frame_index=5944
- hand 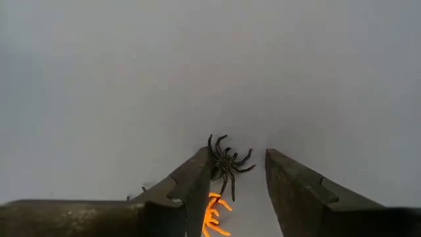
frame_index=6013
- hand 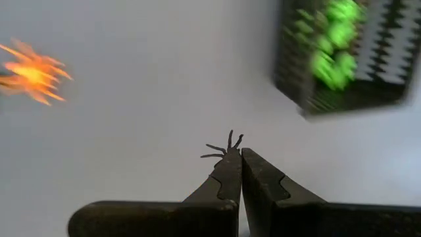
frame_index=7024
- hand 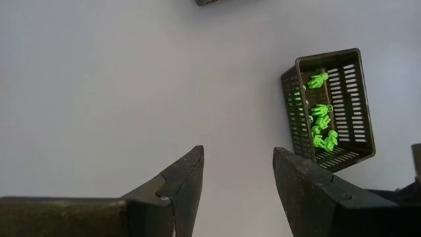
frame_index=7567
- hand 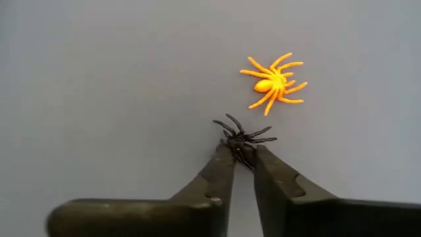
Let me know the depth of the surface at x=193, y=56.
10.1 cm
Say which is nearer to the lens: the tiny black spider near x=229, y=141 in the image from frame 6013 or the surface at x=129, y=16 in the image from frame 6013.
the surface at x=129, y=16 in the image from frame 6013
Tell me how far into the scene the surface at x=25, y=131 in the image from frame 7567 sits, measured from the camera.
9.4 cm
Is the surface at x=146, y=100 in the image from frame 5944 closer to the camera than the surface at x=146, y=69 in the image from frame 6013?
yes
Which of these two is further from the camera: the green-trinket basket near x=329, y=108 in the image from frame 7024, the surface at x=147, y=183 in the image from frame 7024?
the green-trinket basket near x=329, y=108 in the image from frame 7024
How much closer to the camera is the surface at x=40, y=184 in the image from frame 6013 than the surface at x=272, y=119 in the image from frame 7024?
16.3 cm
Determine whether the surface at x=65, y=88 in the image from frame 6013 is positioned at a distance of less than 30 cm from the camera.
yes
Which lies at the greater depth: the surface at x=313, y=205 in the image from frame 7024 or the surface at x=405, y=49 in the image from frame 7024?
the surface at x=405, y=49 in the image from frame 7024
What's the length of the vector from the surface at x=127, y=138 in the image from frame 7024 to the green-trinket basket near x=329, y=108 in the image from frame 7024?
29.9 cm
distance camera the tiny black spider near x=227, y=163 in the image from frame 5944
11.5 cm
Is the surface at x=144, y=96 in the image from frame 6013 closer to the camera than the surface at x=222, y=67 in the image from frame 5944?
no
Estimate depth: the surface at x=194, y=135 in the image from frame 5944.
11.7 cm
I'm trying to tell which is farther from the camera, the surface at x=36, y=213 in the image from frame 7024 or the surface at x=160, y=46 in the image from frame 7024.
the surface at x=160, y=46 in the image from frame 7024
